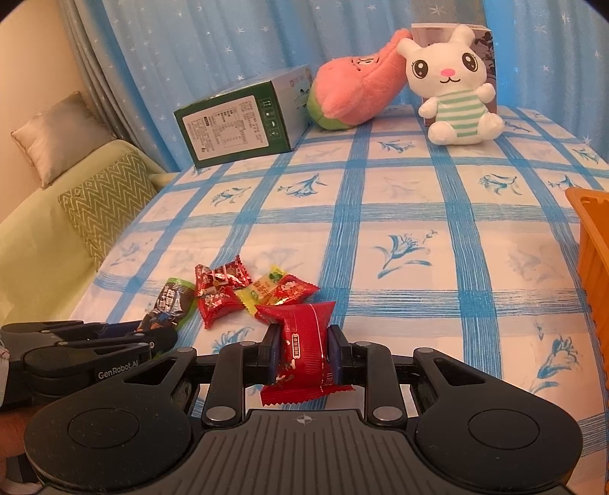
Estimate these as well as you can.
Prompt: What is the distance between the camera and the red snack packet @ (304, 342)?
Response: 13 cm

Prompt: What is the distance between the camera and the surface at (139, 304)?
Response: 28 cm

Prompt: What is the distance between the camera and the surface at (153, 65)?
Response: 84 cm

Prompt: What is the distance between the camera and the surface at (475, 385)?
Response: 6 cm

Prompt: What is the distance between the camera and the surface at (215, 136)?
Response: 46 cm

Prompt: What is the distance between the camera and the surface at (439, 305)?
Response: 19 cm

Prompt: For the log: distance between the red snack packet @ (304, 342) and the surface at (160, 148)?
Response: 139 cm

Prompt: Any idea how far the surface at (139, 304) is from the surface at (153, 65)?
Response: 111 cm

